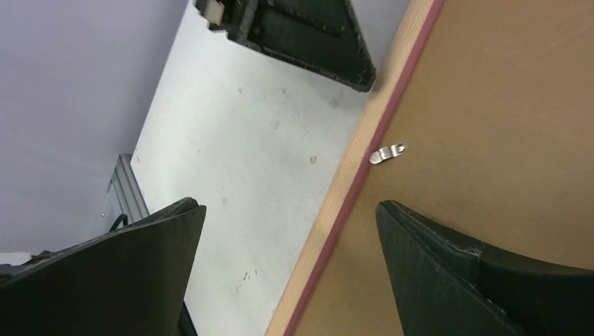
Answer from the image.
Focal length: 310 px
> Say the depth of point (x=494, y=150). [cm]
Point (x=494, y=150) appears at a camera distance of 15.1 cm.
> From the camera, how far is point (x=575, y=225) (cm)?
Relative to the camera, point (x=575, y=225) sits at a depth of 12.8 cm.
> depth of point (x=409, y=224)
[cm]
Seen from the camera, point (x=409, y=224) lies at a depth of 11.0 cm.
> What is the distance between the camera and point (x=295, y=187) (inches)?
From where the picture was taken, point (x=295, y=187) is about 10.1 in away.
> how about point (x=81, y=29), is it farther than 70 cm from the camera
No
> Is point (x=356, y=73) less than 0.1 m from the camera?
No
